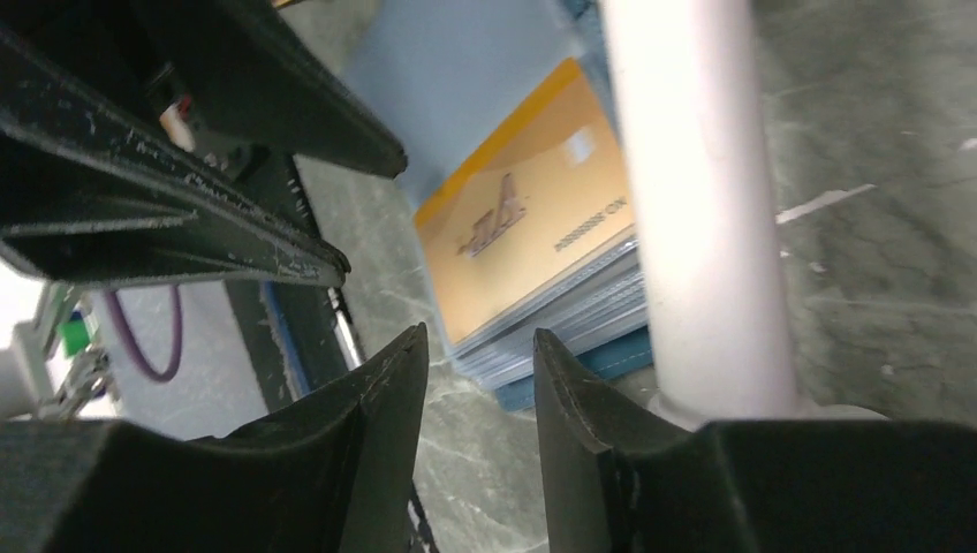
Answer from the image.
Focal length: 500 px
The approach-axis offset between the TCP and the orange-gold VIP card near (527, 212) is 0.029 m.
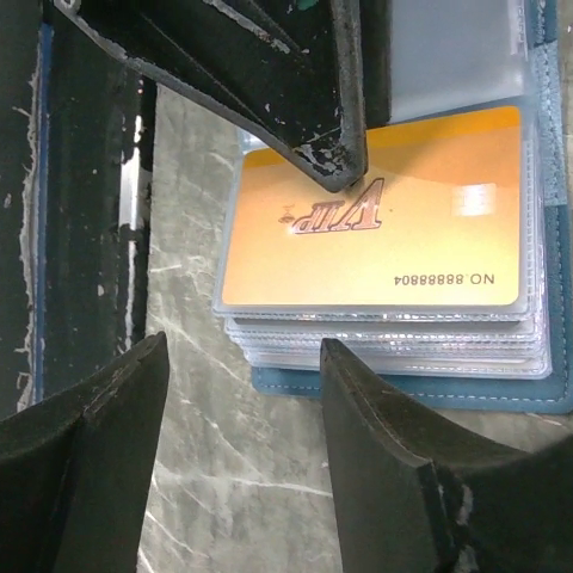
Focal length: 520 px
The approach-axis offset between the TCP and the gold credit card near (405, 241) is 0.017 m.
